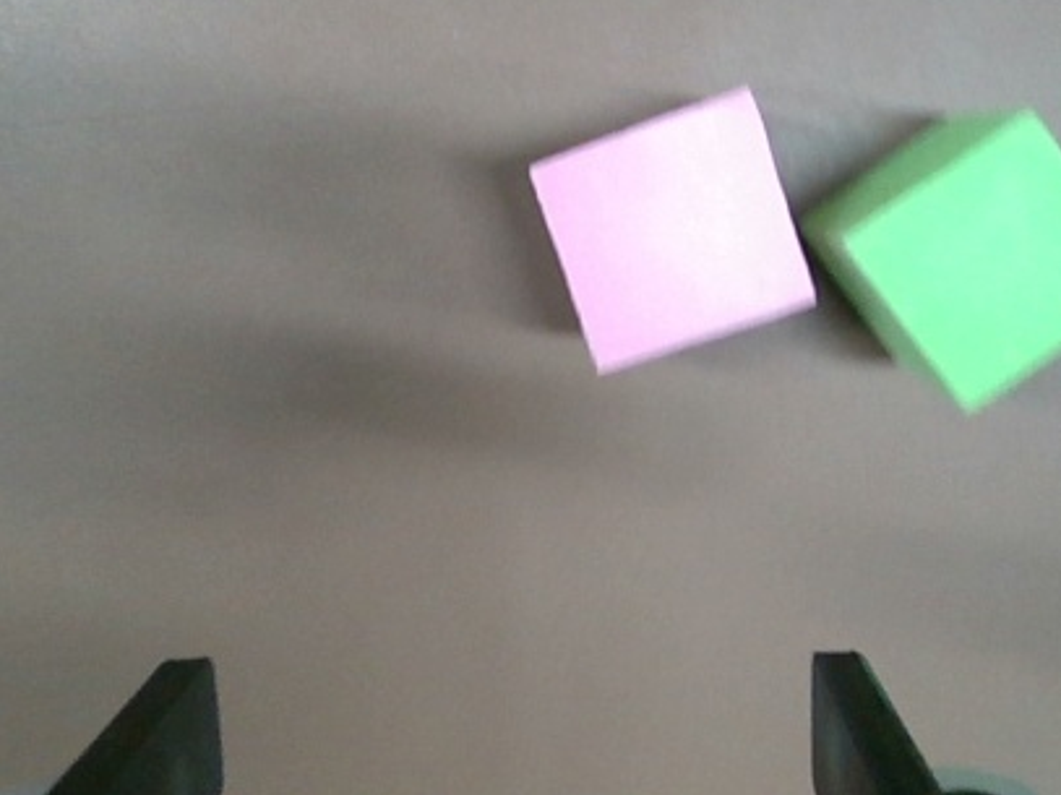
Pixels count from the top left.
I'm about to grab the pale pink block at (668,220). How wide is it?
Answer:
about 6.1 cm
What's the spatial distance between the pale pink block at (668,220) and the green block at (971,246)?
Answer:
about 8.1 cm
